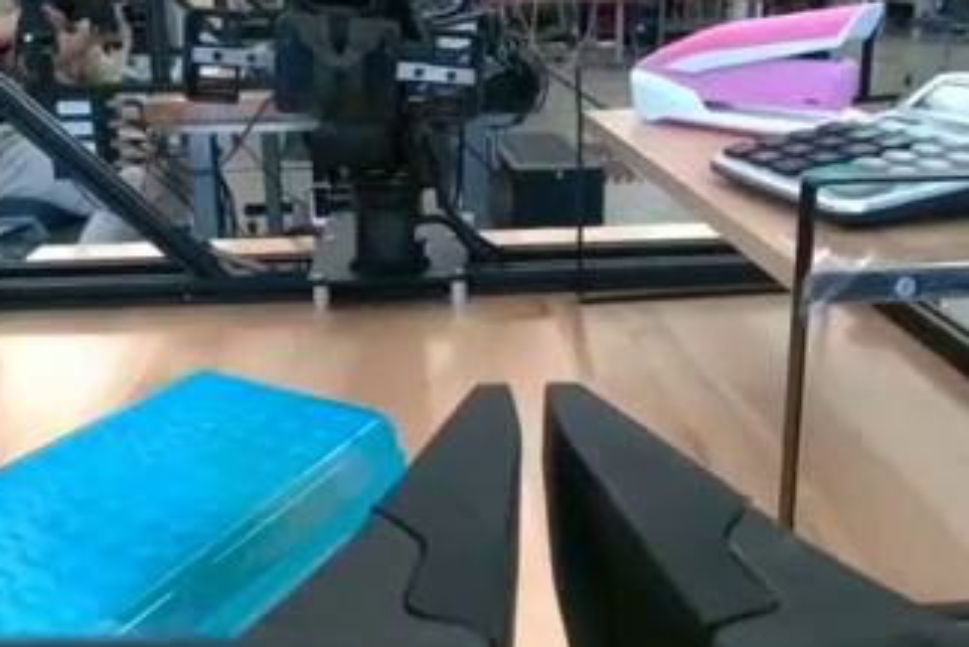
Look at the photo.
does the case located at (102, 523) fall within 20 in of gripper tips
Yes.

